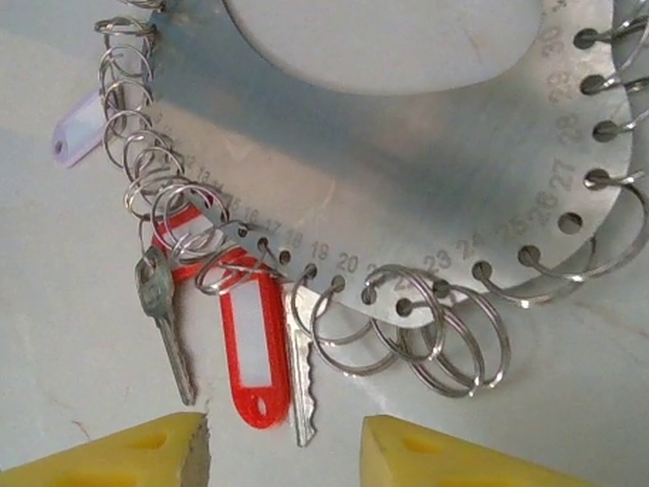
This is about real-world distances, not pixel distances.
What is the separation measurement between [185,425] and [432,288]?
69 millimetres

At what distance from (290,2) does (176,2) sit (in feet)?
0.182

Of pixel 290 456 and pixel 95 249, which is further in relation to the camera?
pixel 95 249

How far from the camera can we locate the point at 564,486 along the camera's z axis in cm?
7.0

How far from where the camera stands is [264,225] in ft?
0.532

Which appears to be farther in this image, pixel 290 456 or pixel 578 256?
pixel 290 456

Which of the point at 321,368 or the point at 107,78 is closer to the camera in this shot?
the point at 321,368

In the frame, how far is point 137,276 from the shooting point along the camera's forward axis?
0.189 m

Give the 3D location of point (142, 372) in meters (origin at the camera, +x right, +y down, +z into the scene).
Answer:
(-0.064, 0.046, 0.192)

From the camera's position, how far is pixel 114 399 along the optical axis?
0.657 feet

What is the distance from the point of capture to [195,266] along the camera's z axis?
17.4 centimetres

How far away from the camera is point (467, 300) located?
0.127m

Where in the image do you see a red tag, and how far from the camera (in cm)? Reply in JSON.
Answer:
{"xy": [254, 354], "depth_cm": 15.7}

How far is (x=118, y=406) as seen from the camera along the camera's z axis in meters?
0.198

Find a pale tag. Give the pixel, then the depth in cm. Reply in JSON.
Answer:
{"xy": [83, 131], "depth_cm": 22.6}

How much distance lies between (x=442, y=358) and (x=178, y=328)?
93 millimetres

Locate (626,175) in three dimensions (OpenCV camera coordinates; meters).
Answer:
(0.057, -0.013, 0.111)

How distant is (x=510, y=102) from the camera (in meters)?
0.125

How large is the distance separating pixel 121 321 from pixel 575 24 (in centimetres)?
16.9
